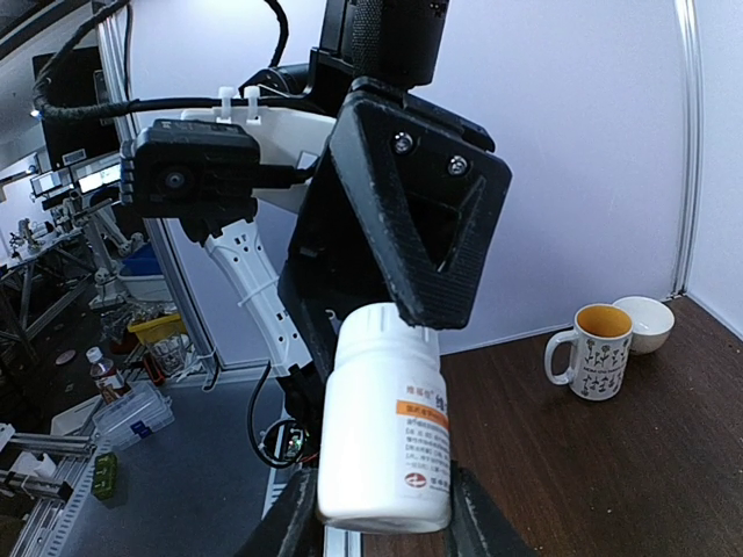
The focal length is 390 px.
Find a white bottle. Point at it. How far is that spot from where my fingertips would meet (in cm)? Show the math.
Where the fingertips would meet: pixel (383, 486), depth ≈ 9.2 cm
White bottle: pixel (383, 482), depth ≈ 7.1 cm
Ahead = object depth − fingertip depth = 7.1 − 9.2 = -2.1 cm
Right of the fingertips ≈ 0.0 cm
Down from the fingertips ≈ -1.3 cm
Straight-line distance = √(ahead² + right² + down²) = √((-2.1)² + 0.0² + (-1.3)²) = 2.5 cm
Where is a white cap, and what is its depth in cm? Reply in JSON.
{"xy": [94, 354], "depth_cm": 61.6}
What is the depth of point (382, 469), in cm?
7.3
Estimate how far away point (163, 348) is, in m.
0.785
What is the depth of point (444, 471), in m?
0.078
